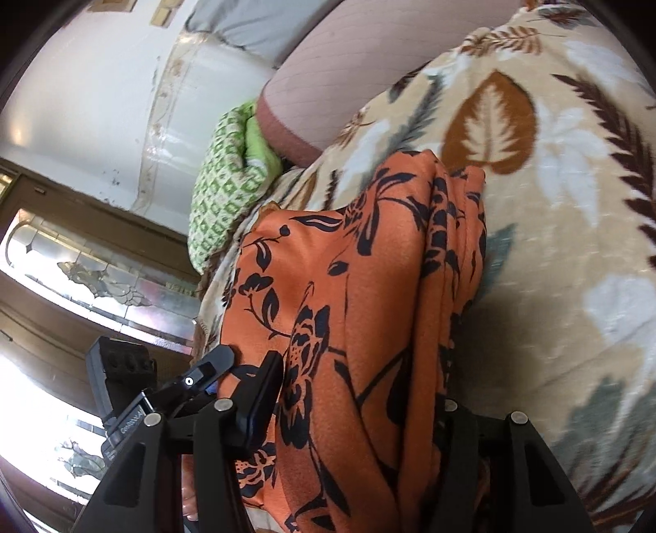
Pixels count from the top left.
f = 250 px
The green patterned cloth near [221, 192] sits 22 inches from the camera.
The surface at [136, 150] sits 30 inches from the camera.
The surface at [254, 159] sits 21 inches from the camera.
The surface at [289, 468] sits 3 inches from the camera.
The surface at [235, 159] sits 21 inches from the camera.
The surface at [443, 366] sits 3 inches from the camera.
